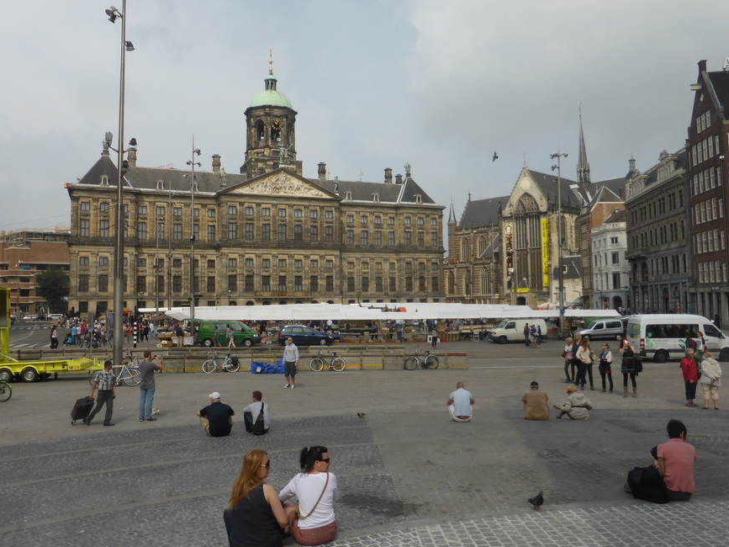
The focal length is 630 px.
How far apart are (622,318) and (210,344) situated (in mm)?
27808

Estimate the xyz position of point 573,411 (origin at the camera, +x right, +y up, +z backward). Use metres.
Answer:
(4.65, -3.07, -14.13)

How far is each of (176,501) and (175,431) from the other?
5.15 metres

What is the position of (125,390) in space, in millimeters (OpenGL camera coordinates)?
(-7860, -3833, -20997)

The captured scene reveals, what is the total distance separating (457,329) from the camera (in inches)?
2005

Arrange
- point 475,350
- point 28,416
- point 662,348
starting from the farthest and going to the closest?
1. point 475,350
2. point 662,348
3. point 28,416

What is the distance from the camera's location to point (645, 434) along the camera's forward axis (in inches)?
494

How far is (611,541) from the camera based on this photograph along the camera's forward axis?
694cm

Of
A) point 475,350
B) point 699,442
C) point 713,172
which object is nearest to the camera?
point 699,442

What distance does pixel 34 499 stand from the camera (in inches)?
345

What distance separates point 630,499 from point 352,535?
387 centimetres

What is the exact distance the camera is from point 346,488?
29.7 feet

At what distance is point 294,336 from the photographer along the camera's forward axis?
40.0 m

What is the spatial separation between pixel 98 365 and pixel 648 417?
1832 centimetres

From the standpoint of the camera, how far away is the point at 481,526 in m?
7.46

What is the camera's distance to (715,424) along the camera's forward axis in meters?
13.7

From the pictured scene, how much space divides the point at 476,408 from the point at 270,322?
55.8 meters

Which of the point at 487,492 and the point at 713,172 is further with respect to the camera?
the point at 713,172

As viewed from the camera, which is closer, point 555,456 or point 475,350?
point 555,456

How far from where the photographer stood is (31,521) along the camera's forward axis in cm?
789

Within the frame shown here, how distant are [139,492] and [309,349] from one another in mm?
18154

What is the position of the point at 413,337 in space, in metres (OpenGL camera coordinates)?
(3.69, -4.80, -48.04)

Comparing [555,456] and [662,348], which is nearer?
[555,456]
